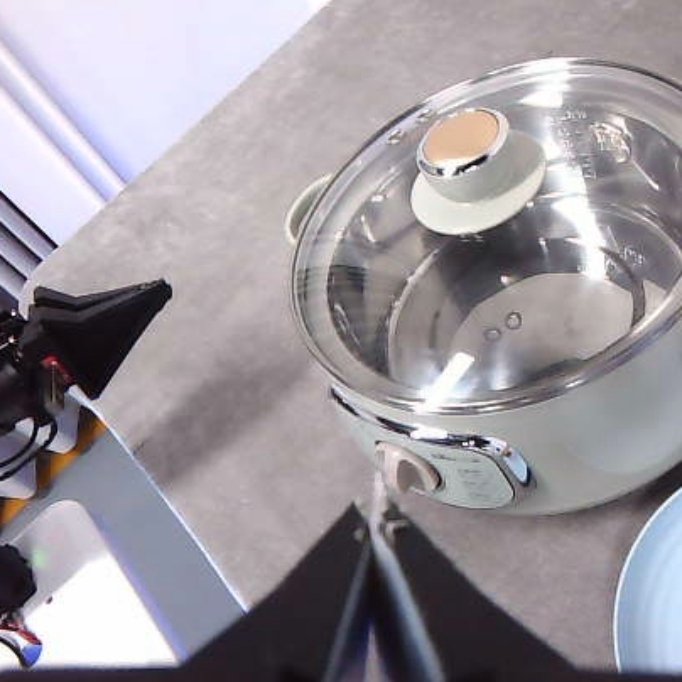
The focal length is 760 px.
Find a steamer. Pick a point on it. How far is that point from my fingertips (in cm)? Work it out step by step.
Where the fingertips would meet: pixel (373, 519), depth ≈ 13.4 cm
Steamer: pixel (632, 409), depth ≈ 35.6 cm
Forward = object depth − fingertip depth = 35.6 − 13.4 = 22.2 cm
Right of the fingertips ≈ 12.0 cm
Down from the fingertips ≈ -0.9 cm
Straight-line distance = √(forward² + right² + down²) = √(22.2² + 12.0² + (-0.9)²) = 25.3 cm
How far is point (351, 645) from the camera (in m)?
0.100
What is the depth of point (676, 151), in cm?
39.7
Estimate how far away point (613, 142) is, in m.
0.434
